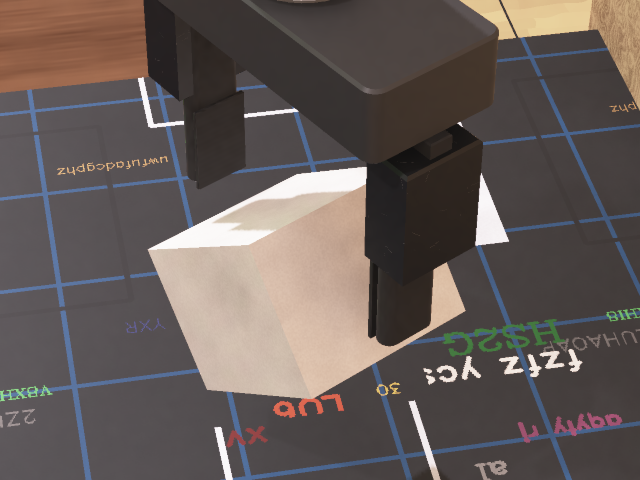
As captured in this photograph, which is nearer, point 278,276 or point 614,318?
point 278,276

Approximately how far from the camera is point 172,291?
2.314 feet

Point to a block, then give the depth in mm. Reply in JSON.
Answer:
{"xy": [283, 289], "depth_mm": 648}

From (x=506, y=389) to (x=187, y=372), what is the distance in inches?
4.87

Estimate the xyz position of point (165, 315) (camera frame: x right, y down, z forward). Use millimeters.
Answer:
(-62, 30, 798)

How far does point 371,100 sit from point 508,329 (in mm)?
252

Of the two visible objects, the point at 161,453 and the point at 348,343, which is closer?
the point at 348,343

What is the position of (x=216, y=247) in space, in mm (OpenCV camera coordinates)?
(-34, 2, 661)

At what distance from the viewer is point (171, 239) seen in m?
0.71

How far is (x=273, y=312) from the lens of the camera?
0.65 meters

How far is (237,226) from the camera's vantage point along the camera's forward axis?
2.237ft

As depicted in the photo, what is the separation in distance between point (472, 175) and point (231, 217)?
0.417 feet

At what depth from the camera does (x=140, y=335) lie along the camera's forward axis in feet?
2.59

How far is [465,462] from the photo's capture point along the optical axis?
0.74 meters

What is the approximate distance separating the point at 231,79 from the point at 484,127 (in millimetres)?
227

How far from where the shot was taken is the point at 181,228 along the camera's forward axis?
0.84 metres

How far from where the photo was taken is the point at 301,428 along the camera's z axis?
0.75m

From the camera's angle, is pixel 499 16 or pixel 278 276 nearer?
pixel 278 276
